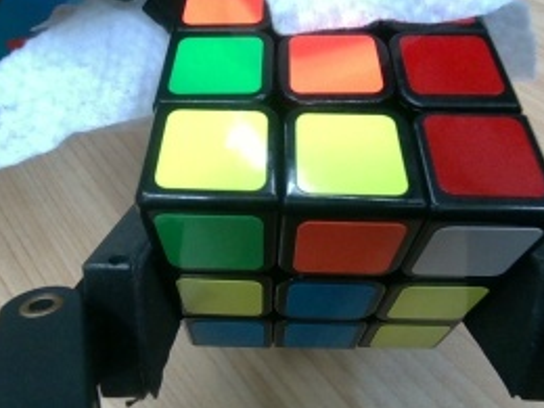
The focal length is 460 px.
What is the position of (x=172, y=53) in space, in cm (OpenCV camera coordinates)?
(-1.5, -2.2, 6.7)

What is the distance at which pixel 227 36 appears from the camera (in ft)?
0.227

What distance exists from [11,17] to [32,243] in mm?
92

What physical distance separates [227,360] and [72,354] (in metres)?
0.095

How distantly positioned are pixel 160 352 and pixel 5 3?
6.63 inches

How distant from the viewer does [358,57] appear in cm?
6.6

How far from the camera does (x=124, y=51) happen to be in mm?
99

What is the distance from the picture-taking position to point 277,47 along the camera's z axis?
0.069 metres

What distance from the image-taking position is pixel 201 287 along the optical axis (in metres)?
0.070

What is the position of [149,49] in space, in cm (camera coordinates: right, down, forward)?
(-2.7, -3.4, 9.9)

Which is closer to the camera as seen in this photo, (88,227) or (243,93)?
(243,93)

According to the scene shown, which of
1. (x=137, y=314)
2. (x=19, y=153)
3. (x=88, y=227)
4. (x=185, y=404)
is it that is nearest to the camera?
(x=137, y=314)

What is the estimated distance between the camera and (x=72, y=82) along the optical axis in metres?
0.096

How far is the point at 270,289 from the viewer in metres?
0.070

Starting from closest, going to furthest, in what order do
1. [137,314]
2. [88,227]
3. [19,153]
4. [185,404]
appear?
[137,314] → [19,153] → [185,404] → [88,227]

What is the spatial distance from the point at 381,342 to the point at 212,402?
0.210 feet

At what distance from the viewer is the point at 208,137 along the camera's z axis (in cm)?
5.7

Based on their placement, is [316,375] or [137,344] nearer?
[137,344]

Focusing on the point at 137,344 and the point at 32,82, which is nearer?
the point at 137,344

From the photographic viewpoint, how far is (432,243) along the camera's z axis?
2.29 inches

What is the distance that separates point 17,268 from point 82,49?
0.303ft

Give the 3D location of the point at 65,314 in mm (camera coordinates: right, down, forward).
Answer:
(-26, 14, 57)
